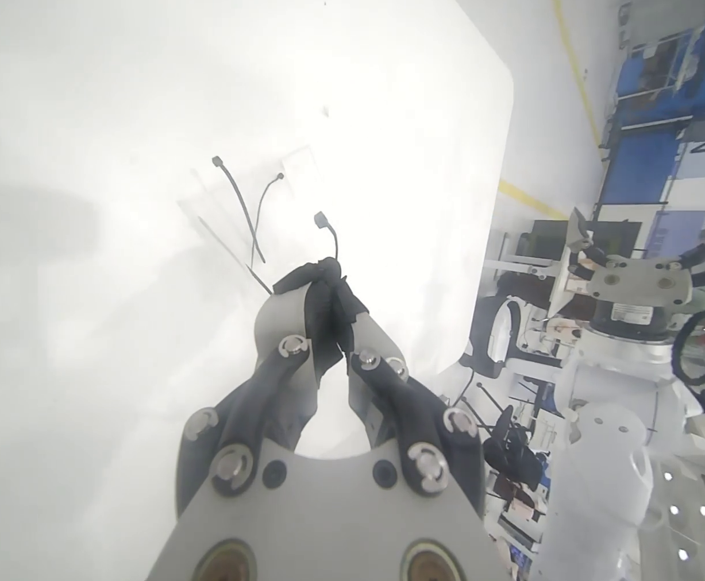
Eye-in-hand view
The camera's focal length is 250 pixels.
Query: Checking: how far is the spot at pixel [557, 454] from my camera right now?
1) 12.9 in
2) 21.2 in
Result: 1) 12.9 in
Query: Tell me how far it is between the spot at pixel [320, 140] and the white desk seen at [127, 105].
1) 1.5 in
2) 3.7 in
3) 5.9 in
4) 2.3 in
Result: 3) 5.9 in
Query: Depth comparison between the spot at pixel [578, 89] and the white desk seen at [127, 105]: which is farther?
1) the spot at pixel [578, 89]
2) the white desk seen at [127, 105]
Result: 1) the spot at pixel [578, 89]
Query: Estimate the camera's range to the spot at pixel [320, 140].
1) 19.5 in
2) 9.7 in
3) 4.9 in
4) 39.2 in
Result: 2) 9.7 in
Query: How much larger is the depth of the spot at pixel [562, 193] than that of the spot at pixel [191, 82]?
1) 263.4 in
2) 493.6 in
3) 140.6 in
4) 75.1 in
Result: 3) 140.6 in
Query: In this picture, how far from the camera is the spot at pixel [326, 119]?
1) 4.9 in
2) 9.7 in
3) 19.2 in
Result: 2) 9.7 in
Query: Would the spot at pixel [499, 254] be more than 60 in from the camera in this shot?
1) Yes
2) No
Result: 1) Yes
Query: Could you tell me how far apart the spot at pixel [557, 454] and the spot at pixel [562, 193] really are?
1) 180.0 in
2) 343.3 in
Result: 1) 180.0 in
